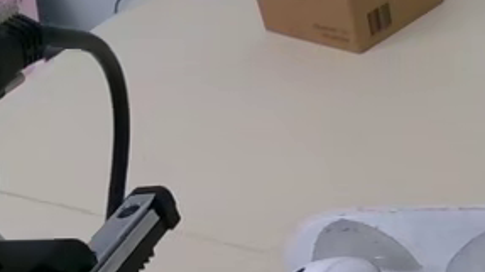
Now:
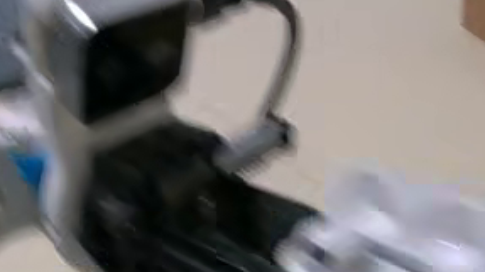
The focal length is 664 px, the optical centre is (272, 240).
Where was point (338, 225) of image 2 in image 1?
moved
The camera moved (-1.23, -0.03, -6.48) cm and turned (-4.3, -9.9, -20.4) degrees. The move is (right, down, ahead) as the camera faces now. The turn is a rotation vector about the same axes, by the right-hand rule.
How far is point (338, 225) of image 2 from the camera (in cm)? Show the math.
Same point in image 1: it moved, so can't triangulate
Estimated depth ≈ 18.6 cm
